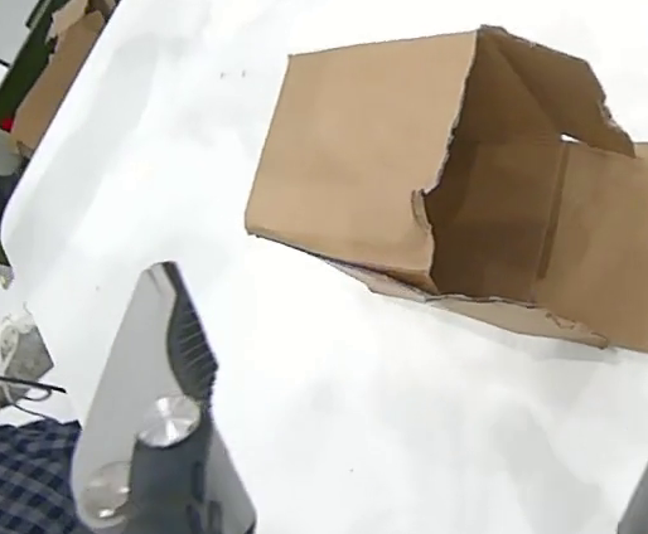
**Question:** Depth estimate for the spot at pixel (465, 1), please. Use cm. Digits only.
**Answer:** 29.8

**Question:** Depth estimate for the spot at pixel (333, 321), please. Use cm. Digits only.
**Answer:** 31.1

**Question:** Depth estimate for the spot at pixel (192, 13), please. Use cm. Digits only.
**Answer:** 48.1

**Question:** Depth estimate for the spot at pixel (468, 56), please. Use cm. Digits only.
**Answer:** 18.3

**Question:** Depth estimate for the spot at pixel (257, 209), please. Use cm. Digits only.
**Answer:** 23.2

**Question:** Depth estimate for the spot at pixel (605, 519), please. Use cm. Digits only.
**Answer:** 19.8

**Question:** depth of the spot at pixel (400, 199)
Use cm. Digits only.
**Answer:** 18.8

